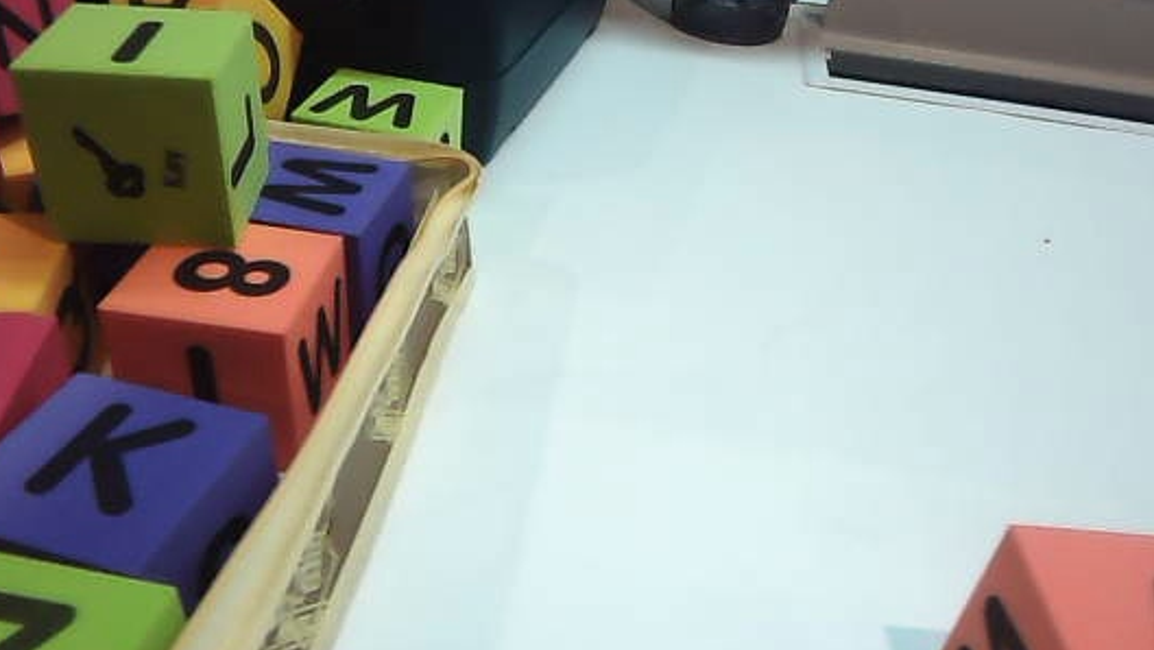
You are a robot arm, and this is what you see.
Hey, how wide's the lime-green block near (140, 123)?
Options: 0.02 meters | 0.07 meters | 0.03 meters | 0.05 meters
-> 0.07 meters
Estimate the true distance between the cloth-edged box near (302, 559) and the lime-green block near (140, 123).
Options: 0.06 meters | 0.12 meters | 0.03 meters
-> 0.12 meters
Compare the depth of the cloth-edged box near (302, 559) and the lime-green block near (140, 123); which is closer to the camera?
Options: the lime-green block | the cloth-edged box
-> the cloth-edged box
